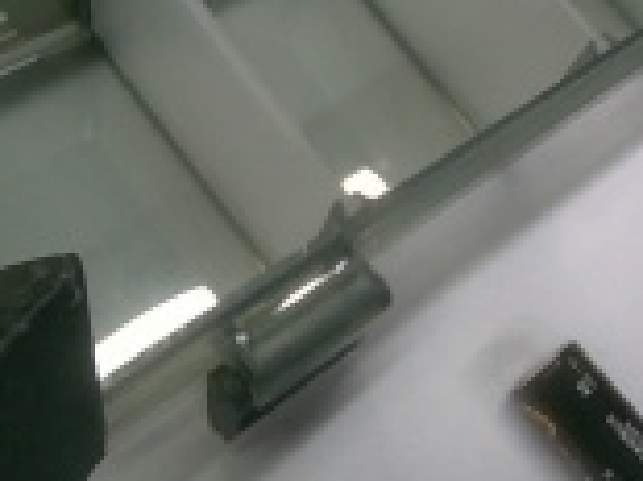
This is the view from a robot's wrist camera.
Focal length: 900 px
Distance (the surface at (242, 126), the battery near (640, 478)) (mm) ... 83
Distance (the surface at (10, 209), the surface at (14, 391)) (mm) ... 79
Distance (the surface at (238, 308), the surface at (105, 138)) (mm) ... 59
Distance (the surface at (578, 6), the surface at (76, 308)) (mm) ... 139
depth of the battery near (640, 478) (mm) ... 139
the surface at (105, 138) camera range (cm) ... 15.6
